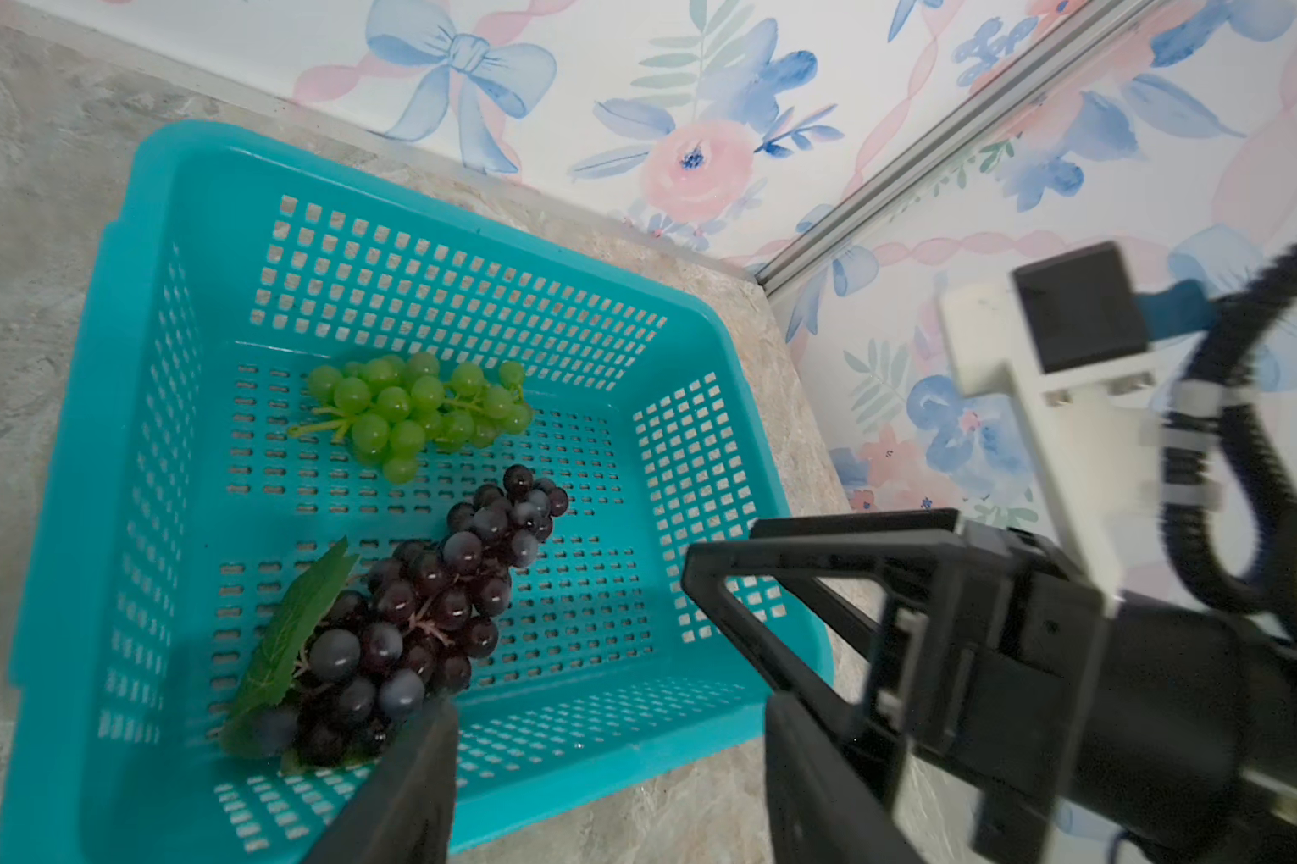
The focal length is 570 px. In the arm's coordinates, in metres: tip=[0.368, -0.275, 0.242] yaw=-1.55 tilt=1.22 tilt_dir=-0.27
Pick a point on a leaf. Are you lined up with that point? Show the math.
Leaf: pixel (279, 654)
Spot straight below the gripper: (324, 792)
Offset right in the image ≈ -0.025 m
Offset up in the image ≈ 0.044 m
Image right, in the arm's axes = (cos(yaw), sin(yaw)) = (cos(-1.55), sin(-1.55)) = (0.021, -1.000)
Image up, in the arm's axes = (-sin(yaw), cos(yaw)) = (1.000, 0.021)
Move = offset right * image right + offset up * image up = -0.025 * (0.021, -1.000) + 0.044 * (1.000, 0.021) = (0.043, 0.026) m
Goal = tip + move = (0.368, -0.275) + (0.043, 0.026) = (0.411, -0.249) m
Length of the move = sqrt(0.043^2 + 0.026^2) = 0.050 m
Lined up (within 0.02 m)? 0.050 >= 0.02, so no
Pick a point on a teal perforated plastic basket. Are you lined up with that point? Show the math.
Teal perforated plastic basket: pixel (273, 263)
Spot straight below the gripper: (324, 792)
Offset right in the image ≈ -0.084 m
Offset up in the image ≈ 0.201 m
Image right, in the arm's axes = (cos(yaw), sin(yaw)) = (cos(-1.55), sin(-1.55)) = (0.021, -1.000)
Image up, in the arm's axes = (-sin(yaw), cos(yaw)) = (1.000, 0.021)
Move = offset right * image right + offset up * image up = -0.084 * (0.021, -1.000) + 0.201 * (1.000, 0.021) = (0.199, 0.088) m
Goal = tip + move = (0.368, -0.275) + (0.199, 0.088) = (0.567, -0.187) m
Length of the move = sqrt(0.199^2 + 0.088^2) = 0.218 m
Lined up (within 0.02 m)? 0.218 >= 0.02, so no
